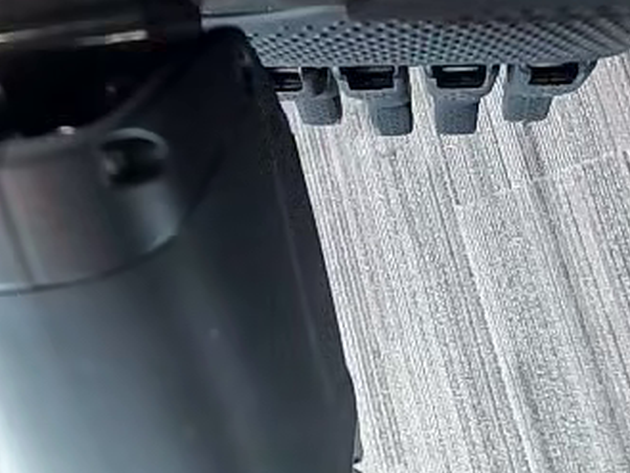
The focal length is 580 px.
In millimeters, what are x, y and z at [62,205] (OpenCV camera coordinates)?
(-18, -2, 45)

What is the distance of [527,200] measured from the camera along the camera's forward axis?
583 millimetres

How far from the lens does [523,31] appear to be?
0.077 m

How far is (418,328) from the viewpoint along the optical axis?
2.123 feet

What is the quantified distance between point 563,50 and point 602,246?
516 mm

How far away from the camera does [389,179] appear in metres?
0.678

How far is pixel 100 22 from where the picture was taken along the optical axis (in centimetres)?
4.8

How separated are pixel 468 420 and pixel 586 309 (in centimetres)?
17.5

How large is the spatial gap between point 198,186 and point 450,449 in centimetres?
63.5

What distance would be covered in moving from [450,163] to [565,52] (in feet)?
1.844

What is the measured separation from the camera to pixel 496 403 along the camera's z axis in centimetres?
59.1

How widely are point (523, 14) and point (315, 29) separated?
2.8 cm

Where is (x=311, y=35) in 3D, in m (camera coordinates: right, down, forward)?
(0.000, -0.028, 0.080)

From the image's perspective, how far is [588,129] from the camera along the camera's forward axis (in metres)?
0.549

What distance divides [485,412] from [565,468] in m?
0.093

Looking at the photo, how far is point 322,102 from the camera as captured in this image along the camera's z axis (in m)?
0.121

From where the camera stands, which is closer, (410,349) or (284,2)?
(284,2)

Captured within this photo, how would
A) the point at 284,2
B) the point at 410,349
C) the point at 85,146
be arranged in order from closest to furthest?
the point at 85,146
the point at 284,2
the point at 410,349

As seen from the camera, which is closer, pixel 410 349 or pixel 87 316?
pixel 87 316

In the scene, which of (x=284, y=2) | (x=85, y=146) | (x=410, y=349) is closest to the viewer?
(x=85, y=146)

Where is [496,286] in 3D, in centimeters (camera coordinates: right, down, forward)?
(19.5, 5.4, 59.7)

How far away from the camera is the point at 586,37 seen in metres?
0.079
